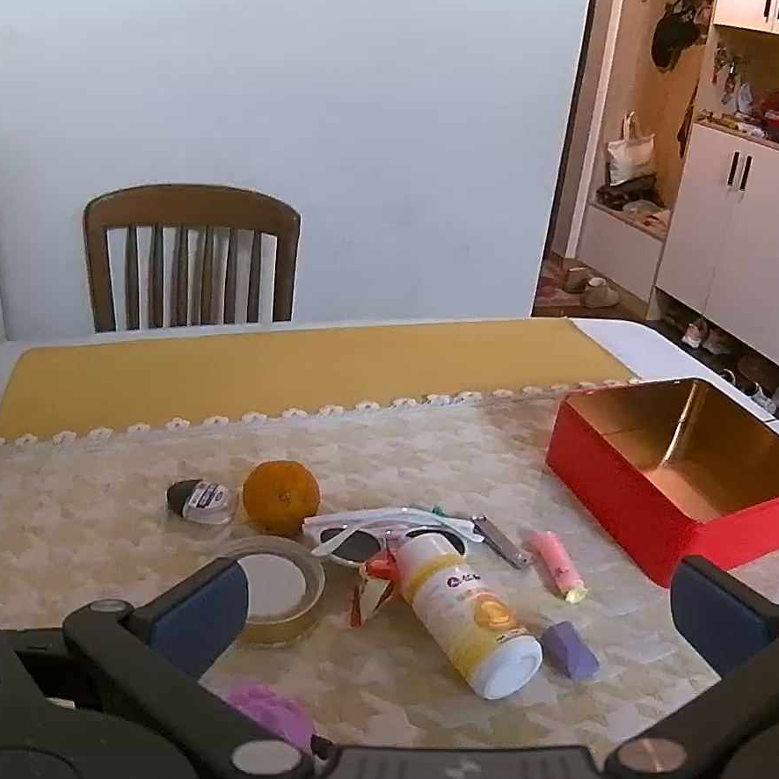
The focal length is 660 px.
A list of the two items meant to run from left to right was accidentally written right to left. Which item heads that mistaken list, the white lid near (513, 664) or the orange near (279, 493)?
the white lid
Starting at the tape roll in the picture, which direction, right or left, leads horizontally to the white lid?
right
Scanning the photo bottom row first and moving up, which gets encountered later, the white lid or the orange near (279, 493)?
the orange
